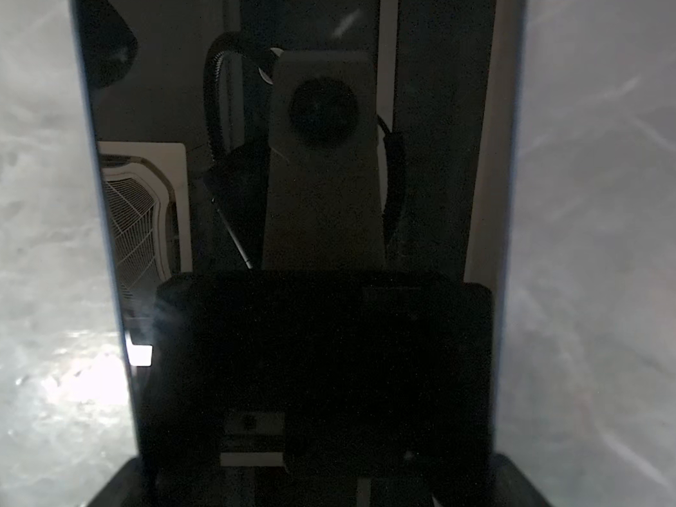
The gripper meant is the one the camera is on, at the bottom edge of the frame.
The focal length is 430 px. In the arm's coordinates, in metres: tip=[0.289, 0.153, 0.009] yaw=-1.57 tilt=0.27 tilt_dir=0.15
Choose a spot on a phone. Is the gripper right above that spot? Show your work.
Phone: at (290, 26)
Spot straight below the gripper: (305, 480)
Offset right in the picture ≈ -0.002 m
Offset up in the picture ≈ 0.087 m
Picture right, in the arm's axes = (cos(yaw), sin(yaw)) = (cos(-1.57), sin(-1.57)) = (0.001, -1.000)
Picture up, in the arm's axes = (-sin(yaw), cos(yaw)) = (1.000, 0.001)
Move = offset right × picture right + offset up × picture up = -0.002 × (0.001, -1.000) + 0.087 × (1.000, 0.001) = (0.087, 0.002) m
Target = tip + move = (0.289, 0.153) + (0.087, 0.002) = (0.376, 0.155) m
Length of the move = √(0.087² + 0.002²) = 0.087 m
Lined up (within 0.02 m)? 0.087 ≥ 0.02, so no
